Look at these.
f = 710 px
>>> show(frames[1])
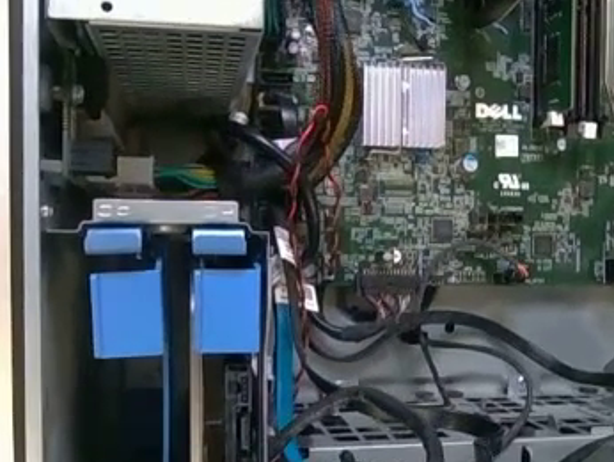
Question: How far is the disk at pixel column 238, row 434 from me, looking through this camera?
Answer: 21.7 centimeters.

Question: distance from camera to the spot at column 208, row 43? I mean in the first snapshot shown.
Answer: Around 22.5 centimeters.

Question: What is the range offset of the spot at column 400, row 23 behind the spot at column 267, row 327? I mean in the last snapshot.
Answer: Just about 15.5 centimeters.

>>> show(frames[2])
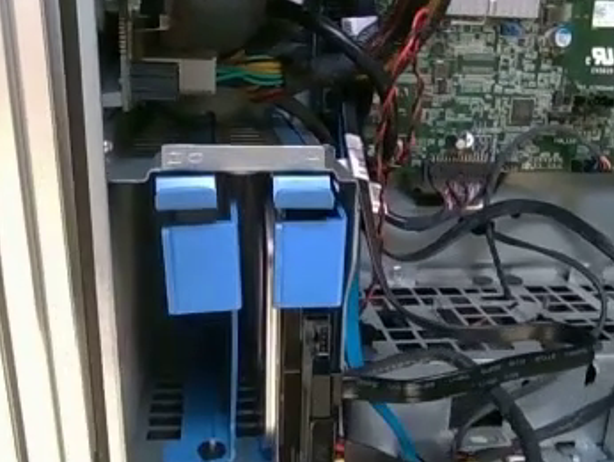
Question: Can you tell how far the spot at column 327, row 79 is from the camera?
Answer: The spot at column 327, row 79 sits about 27.5 centimeters away.

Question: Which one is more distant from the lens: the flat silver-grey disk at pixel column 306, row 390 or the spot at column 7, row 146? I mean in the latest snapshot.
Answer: I'd go with the spot at column 7, row 146.

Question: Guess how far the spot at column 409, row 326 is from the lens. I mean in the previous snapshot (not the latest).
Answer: Maybe 36.3 centimeters.

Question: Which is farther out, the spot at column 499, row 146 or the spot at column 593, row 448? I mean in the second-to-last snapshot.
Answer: The spot at column 499, row 146, by depth.

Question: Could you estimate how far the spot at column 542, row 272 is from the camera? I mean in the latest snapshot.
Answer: Depth: 38.3 centimeters.

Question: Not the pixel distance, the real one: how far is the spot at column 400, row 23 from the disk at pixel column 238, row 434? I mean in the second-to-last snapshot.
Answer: It's about 24.2 centimeters.

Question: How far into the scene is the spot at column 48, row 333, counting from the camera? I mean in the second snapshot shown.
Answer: 34.9 centimeters or so.

